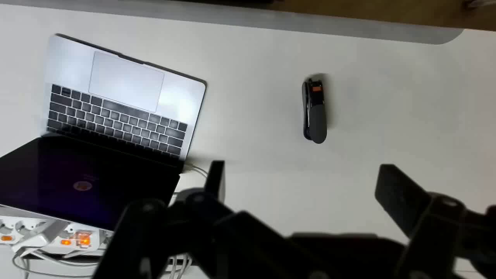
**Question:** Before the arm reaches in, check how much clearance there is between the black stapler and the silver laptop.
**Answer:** 0.197 m

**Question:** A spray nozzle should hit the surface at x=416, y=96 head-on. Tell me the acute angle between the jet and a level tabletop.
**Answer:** 90°

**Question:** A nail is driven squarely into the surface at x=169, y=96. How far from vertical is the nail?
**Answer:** 1°

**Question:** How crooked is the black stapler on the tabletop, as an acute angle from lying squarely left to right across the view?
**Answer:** 84°

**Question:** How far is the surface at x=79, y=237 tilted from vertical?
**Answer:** 88°

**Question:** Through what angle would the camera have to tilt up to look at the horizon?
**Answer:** 72°

